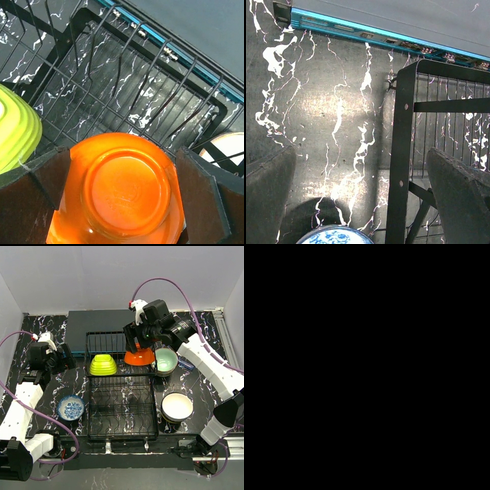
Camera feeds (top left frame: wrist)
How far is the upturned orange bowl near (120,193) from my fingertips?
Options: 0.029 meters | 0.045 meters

0.029 meters

